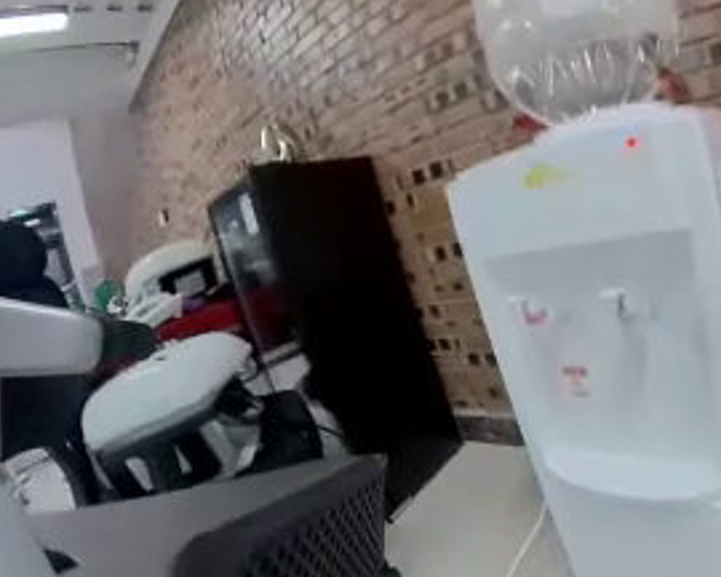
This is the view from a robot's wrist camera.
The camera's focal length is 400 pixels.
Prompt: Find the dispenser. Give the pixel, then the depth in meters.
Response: x=639, y=348, 0.32 m

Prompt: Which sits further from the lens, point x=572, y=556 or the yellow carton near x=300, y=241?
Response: Not in view

